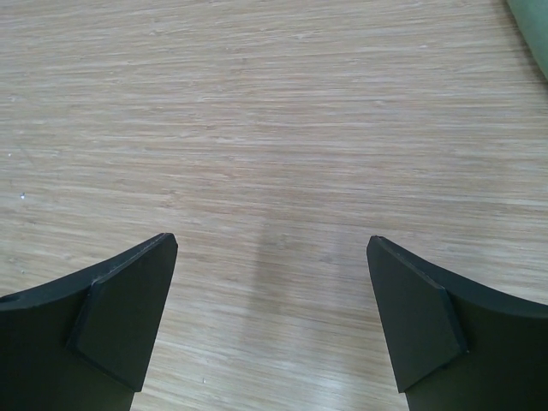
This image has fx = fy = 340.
Q: In the direction the gripper is pointing, how far off is the green cloth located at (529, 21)?
[A] 163 millimeters
[B] 83 millimeters
A: A
Q: How far do I shift left or right to line up with the green cloth?
[A] 178 millimeters to the left
[B] 178 millimeters to the right
A: B
